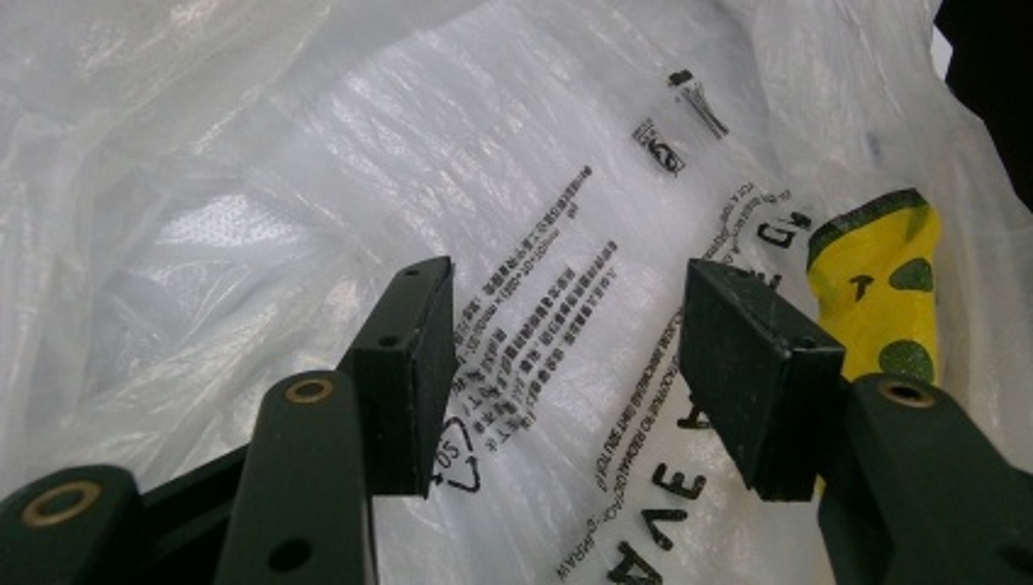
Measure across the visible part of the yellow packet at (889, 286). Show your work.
Actual size ≈ 3.7 cm
Endpoints: (812, 288), (934, 286)
Size in pixels = sqrt((934 - 812)^2 + (288 - 286)^2) = 122 px
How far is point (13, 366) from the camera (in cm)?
9.2
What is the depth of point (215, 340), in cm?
10.6
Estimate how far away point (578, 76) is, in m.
0.176
